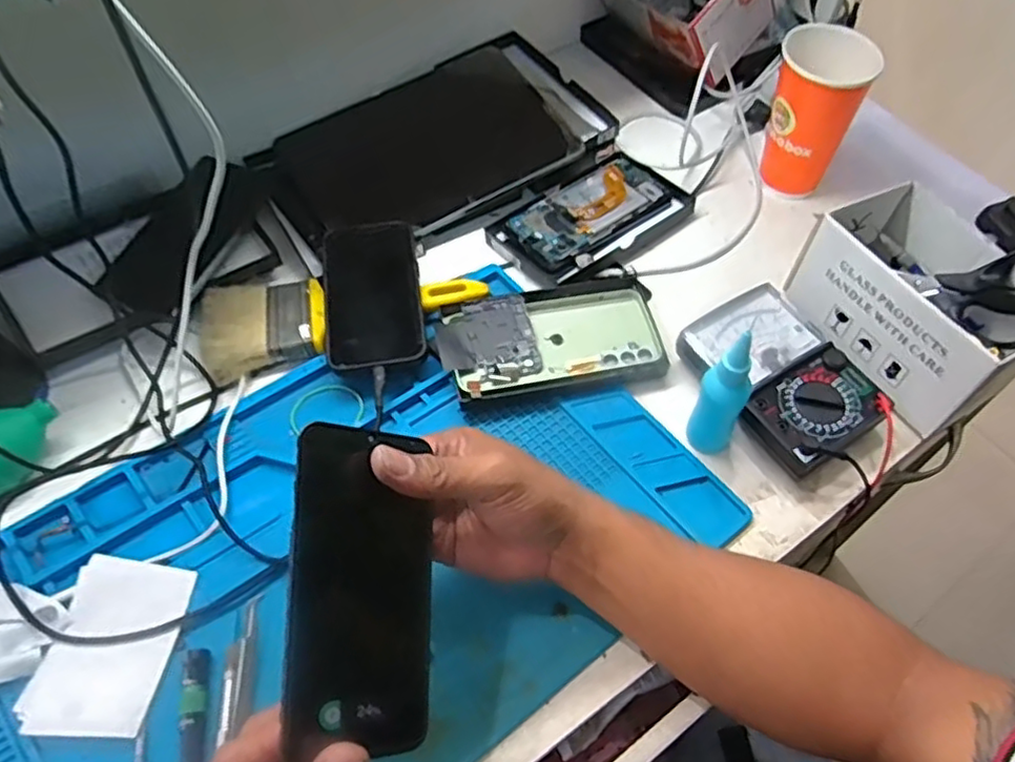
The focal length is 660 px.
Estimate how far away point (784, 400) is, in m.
0.518
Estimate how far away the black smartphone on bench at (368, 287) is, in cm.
52.9
